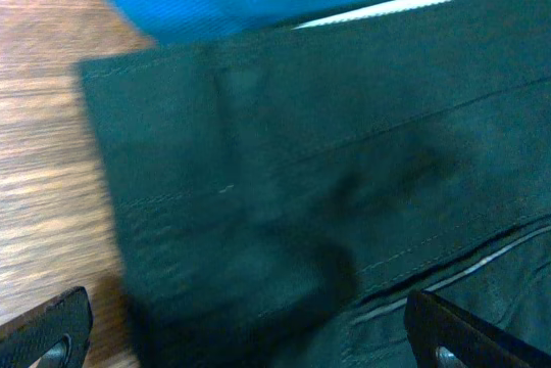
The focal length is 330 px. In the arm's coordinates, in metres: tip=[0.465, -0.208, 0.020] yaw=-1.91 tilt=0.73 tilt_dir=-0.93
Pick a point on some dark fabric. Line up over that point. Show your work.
Dark fabric: at (261, 231)
Spot straight below the gripper: (223, 292)
Error right in the image ≈ 0.014 m
Error up in the image ≈ 0.022 m
Image right, in the arm's axes = (cos(yaw), sin(yaw)) = (cos(-1.91), sin(-1.91)) = (-0.333, -0.943)
Image up, in the arm's axes = (-sin(yaw), cos(yaw)) = (0.943, -0.333)
Move = error right × image right + error up × image up = 0.014 × (-0.333, -0.943) + 0.022 × (0.943, -0.333) = (0.016, -0.021) m
Goal = tip + move = (0.465, -0.208) + (0.016, -0.021) = (0.481, -0.229) m
Distance to move = √(0.016² + (-0.021)²) = 0.026 m
Lined up before the move (within 0.02 m)? 0.026 ≥ 0.02, so no
